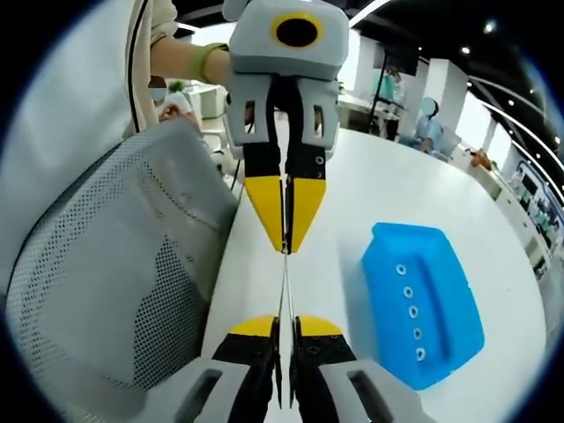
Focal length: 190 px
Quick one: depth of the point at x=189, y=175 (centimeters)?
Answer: approximately 20.2 centimeters
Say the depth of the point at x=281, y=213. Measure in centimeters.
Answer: approximately 11.0 centimeters
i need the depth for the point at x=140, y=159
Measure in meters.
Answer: approximately 0.142 meters
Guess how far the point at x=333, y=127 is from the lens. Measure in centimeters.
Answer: approximately 11.2 centimeters
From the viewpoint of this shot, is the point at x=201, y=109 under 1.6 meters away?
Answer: no
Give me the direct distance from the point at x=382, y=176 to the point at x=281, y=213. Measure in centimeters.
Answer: approximately 36.5 centimeters
